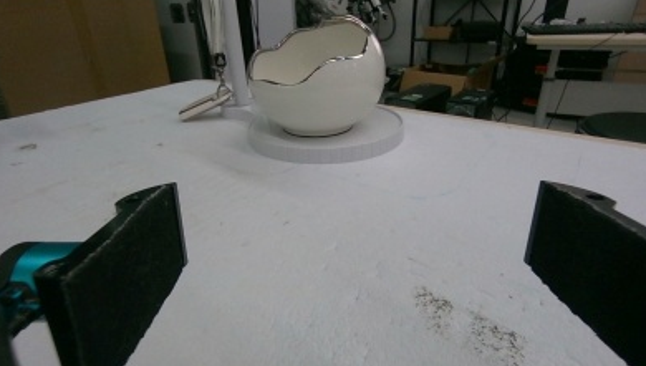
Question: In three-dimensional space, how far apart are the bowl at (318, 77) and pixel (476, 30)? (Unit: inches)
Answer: Between the bowl at (318, 77) and pixel (476, 30), the distance is 108.2in.

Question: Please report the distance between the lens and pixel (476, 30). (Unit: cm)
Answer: Pixel (476, 30) sits 260.0cm from the camera.

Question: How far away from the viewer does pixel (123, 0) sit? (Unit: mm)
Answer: Pixel (123, 0) is at a depth of 1662mm.

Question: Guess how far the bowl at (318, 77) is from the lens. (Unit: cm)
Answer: The bowl at (318, 77) sits 29.6cm from the camera.

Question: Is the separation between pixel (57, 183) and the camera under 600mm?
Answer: yes

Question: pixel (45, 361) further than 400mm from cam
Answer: no

